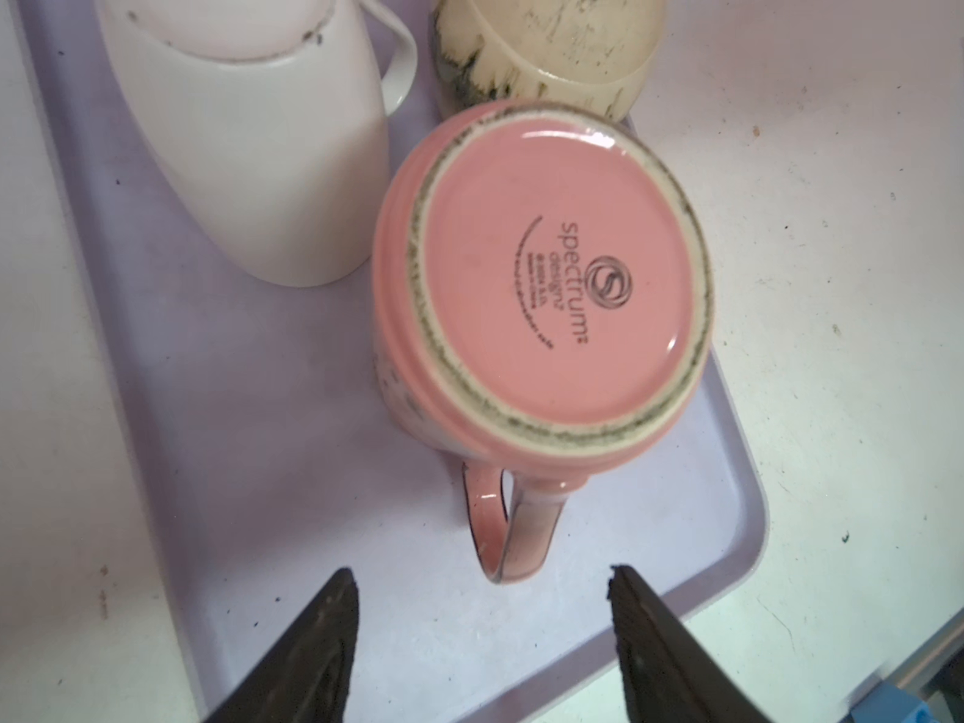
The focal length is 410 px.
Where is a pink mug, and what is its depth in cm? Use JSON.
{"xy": [548, 273], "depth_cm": 9.4}
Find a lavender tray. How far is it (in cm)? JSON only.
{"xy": [276, 507], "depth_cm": 17.2}
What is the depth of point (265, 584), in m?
0.167
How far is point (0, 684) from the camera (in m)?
0.145
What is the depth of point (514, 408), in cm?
8.3
